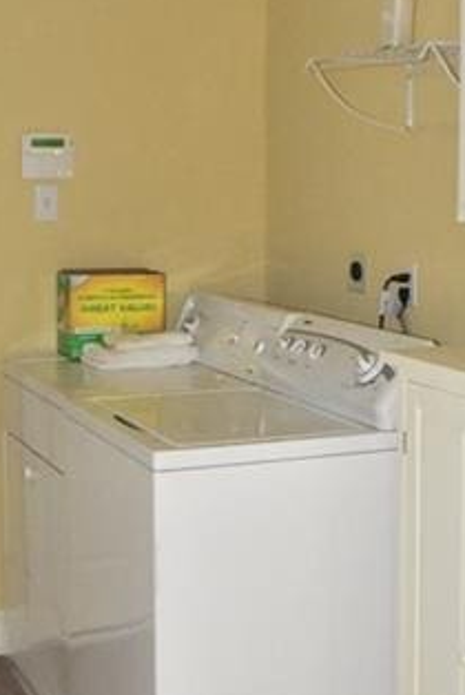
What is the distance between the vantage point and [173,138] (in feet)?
13.9

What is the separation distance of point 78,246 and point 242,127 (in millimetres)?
645

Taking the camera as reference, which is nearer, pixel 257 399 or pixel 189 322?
pixel 257 399

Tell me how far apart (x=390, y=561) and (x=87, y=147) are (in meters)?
1.77

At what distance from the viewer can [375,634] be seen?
2918 mm

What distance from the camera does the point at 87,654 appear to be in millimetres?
3201

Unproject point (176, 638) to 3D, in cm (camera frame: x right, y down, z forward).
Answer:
(-11, 56, 275)

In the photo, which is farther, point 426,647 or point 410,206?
point 410,206

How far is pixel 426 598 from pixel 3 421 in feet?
5.77

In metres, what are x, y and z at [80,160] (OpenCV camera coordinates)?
(-0.45, -0.56, 4.13)

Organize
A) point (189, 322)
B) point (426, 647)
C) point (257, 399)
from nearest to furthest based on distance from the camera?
point (426, 647)
point (257, 399)
point (189, 322)

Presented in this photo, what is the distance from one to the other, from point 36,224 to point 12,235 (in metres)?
0.08

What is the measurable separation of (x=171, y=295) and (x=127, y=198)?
331 mm

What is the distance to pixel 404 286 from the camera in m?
3.46

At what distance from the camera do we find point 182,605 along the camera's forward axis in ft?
8.97

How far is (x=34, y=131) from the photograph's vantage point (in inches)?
160

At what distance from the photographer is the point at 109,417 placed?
3077 mm

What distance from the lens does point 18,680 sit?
3.95 metres

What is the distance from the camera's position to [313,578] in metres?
2.84

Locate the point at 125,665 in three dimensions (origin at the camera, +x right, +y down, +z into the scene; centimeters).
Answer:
(-22, 65, 293)

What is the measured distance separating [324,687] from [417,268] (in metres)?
1.08

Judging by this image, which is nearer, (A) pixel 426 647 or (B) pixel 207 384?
(A) pixel 426 647

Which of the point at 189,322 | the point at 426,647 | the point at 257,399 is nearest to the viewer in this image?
the point at 426,647
